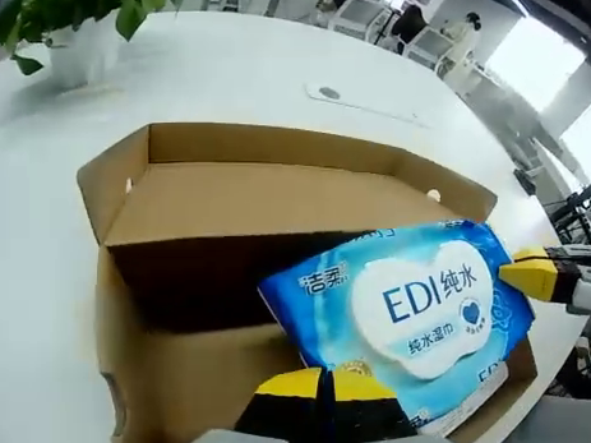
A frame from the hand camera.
What depth would a depth sensor at the camera report for pixel (x=289, y=204)? Tell me briefly.
Answer:
That's 182 mm.
What depth would a depth sensor at the camera report for pixel (x=388, y=404)? Tell me briefly.
Answer:
That's 71 mm.
What depth would a depth sensor at the camera report for pixel (x=123, y=382)? Tell me briefly.
Answer:
That's 93 mm.
What depth would a depth sensor at the camera report for pixel (x=264, y=207)? Tell me briefly.
Answer:
That's 172 mm.
What depth would a depth sensor at the camera report for pixel (x=471, y=40)? Tell me briefly.
Answer:
That's 2172 mm.
